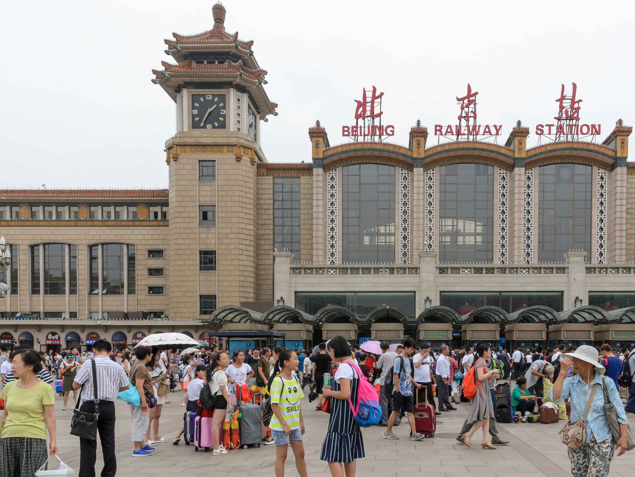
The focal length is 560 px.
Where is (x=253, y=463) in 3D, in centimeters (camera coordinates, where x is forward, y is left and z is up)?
(962, 109, -384)

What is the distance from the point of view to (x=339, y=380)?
651 cm

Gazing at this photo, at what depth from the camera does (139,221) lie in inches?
1948

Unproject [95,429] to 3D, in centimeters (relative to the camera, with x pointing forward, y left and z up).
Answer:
(738, 292, -251)

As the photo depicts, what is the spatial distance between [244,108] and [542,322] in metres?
28.2

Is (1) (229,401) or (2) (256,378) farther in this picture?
(2) (256,378)

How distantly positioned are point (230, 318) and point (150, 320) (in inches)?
400

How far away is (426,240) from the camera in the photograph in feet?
152

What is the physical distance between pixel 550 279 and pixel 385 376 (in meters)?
32.1

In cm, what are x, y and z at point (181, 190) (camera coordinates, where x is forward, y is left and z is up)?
(4544, 1098, 385)

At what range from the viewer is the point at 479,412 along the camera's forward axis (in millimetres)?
10399

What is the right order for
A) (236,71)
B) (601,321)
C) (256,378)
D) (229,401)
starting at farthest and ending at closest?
(236,71), (601,321), (256,378), (229,401)

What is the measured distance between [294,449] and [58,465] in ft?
16.1

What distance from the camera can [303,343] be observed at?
36344 millimetres

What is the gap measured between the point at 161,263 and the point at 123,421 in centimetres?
3553

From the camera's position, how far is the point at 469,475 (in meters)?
8.53

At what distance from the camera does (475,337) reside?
35.9m

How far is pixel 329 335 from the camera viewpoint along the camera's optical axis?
116 ft

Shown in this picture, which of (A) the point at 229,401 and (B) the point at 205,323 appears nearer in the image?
(A) the point at 229,401

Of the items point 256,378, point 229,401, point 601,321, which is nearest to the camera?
point 229,401

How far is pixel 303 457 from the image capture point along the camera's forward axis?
704 cm

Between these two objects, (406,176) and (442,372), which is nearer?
(442,372)

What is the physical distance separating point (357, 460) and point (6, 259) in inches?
834
